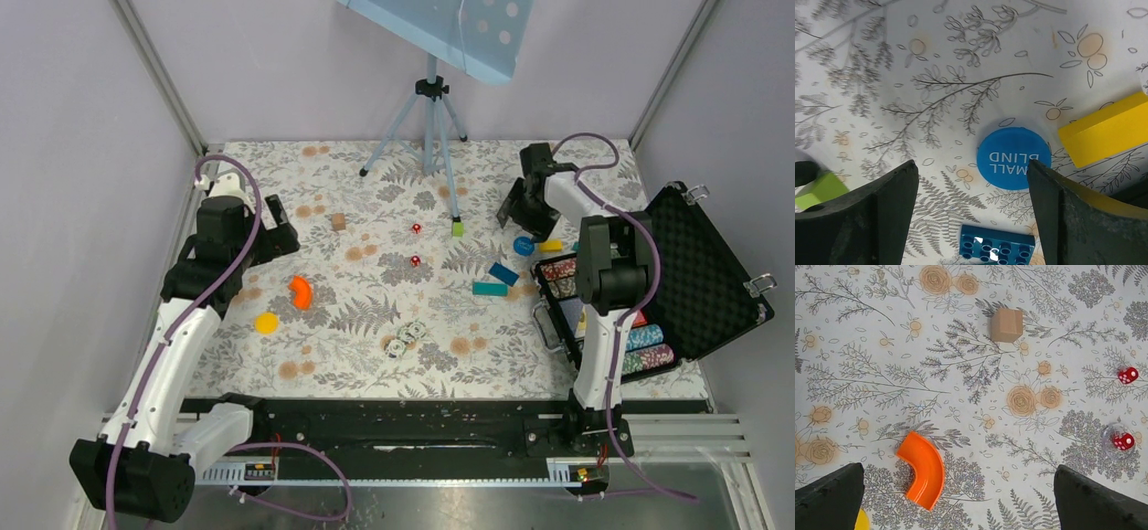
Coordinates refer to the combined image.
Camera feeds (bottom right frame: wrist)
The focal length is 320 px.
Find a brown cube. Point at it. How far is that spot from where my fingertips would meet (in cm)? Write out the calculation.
Where the fingertips would meet: pixel (956, 470), depth ≈ 14.9 cm
Brown cube: pixel (1006, 324), depth ≈ 37.1 cm
Forward = object depth - fingertip depth = 37.1 - 14.9 = 22.2 cm
Right of the fingertips ≈ 5.6 cm
Down from the fingertips ≈ -14.2 cm
Straight-line distance = √(forward² + right² + down²) = √(22.2² + 5.6² + (-14.2)²) = 26.9 cm
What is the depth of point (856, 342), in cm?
35.6
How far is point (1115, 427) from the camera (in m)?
0.43
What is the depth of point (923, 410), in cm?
36.7
